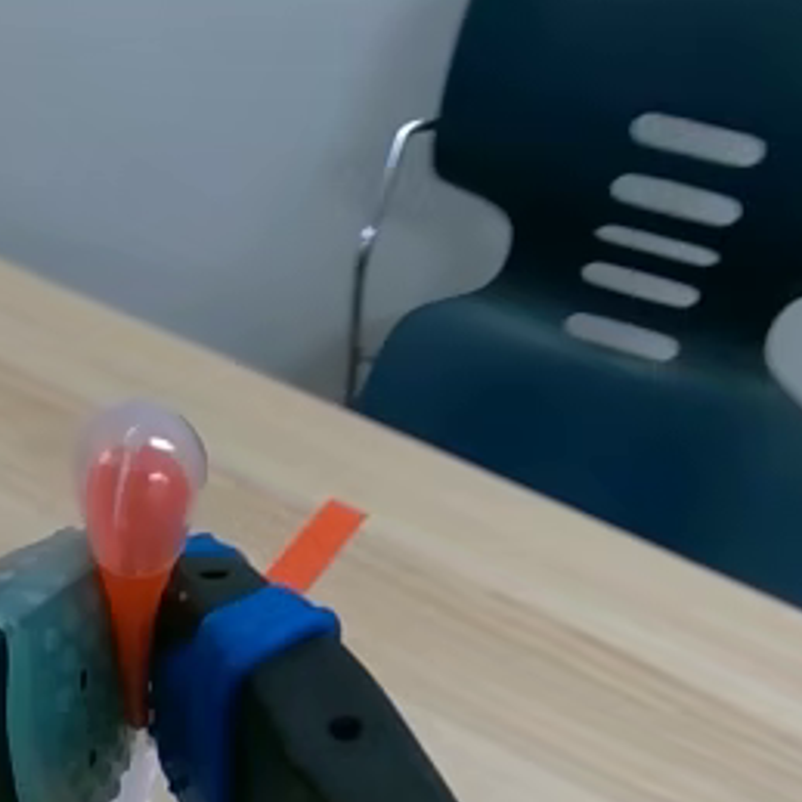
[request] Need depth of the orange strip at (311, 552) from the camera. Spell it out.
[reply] Twenty-one inches
